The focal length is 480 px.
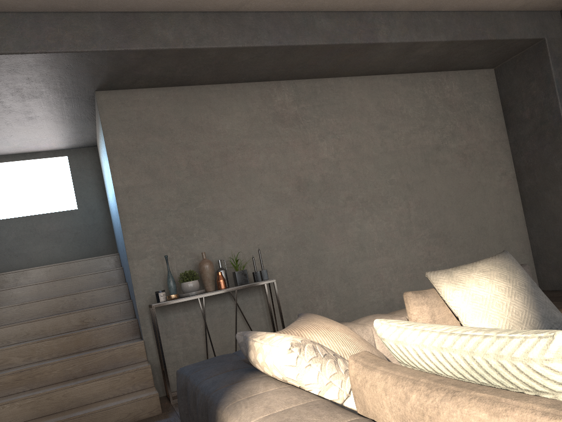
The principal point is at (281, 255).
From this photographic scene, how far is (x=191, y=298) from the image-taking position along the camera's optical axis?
4.09 meters

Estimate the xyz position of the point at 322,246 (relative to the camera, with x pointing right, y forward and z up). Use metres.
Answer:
(0.43, 4.92, 0.09)

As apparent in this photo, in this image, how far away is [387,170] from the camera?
5.26 meters

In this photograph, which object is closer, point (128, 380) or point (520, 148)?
point (128, 380)

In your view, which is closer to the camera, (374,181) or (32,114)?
(32,114)

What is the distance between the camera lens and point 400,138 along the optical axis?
5.35 metres

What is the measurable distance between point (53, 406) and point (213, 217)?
6.74 feet

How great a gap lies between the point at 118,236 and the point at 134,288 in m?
0.99

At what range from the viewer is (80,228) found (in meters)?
5.70

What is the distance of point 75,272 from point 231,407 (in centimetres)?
454

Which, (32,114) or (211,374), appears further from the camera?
(32,114)

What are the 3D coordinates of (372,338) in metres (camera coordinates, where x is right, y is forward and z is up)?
(0.43, 2.29, -0.39)

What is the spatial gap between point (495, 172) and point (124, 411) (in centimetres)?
482

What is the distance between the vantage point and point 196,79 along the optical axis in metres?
4.47

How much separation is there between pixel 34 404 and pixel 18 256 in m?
2.39

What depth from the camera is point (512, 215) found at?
5.81 meters

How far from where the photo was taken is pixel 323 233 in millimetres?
4933

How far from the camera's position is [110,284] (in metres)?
5.22

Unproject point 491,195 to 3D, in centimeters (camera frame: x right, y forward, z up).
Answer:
(249, 572, 70)

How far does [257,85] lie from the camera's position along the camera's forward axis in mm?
4818

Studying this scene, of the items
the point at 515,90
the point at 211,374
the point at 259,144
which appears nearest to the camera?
the point at 211,374

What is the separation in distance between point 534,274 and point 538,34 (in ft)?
8.84

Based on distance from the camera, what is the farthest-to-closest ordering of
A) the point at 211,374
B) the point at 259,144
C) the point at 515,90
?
the point at 515,90 > the point at 259,144 > the point at 211,374
